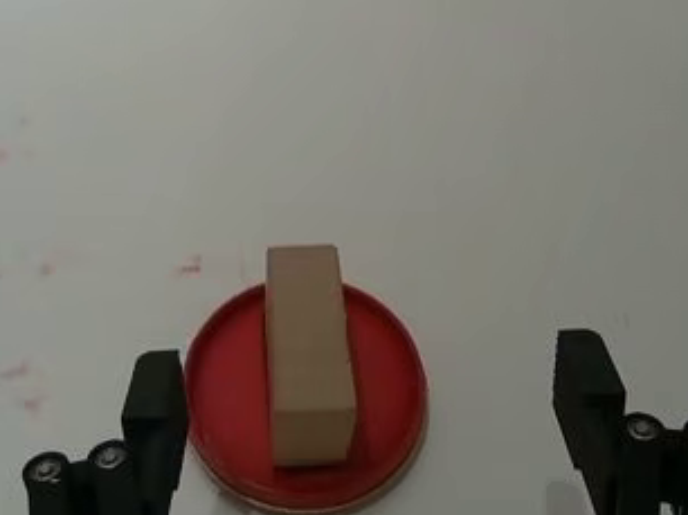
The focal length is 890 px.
Prompt: How wide is the small light-brown wooden block at (306,324), so I know how far to open the claw?
Response: 0.7 inches or so.

Prompt: I'd like the real length of the small light-brown wooden block at (306,324), please.
Response: Around 2.1 inches long.

